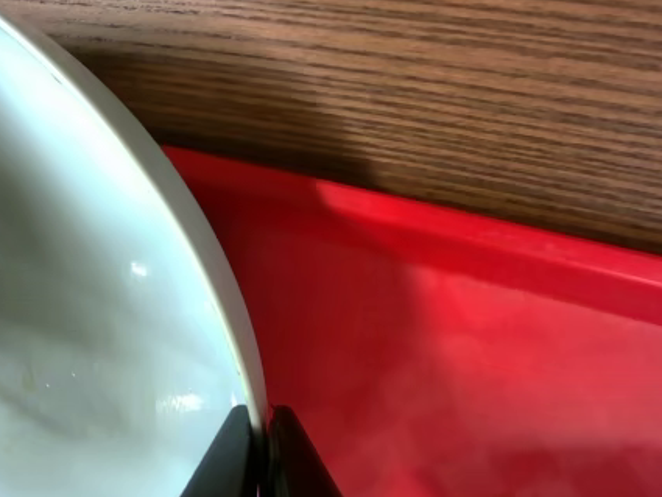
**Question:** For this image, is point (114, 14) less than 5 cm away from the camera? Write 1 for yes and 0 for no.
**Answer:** 0

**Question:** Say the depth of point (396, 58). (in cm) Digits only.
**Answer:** 11

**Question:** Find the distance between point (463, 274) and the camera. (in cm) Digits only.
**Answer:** 11

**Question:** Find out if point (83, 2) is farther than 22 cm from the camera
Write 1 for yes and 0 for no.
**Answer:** 0

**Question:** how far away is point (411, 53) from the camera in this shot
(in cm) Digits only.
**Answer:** 11

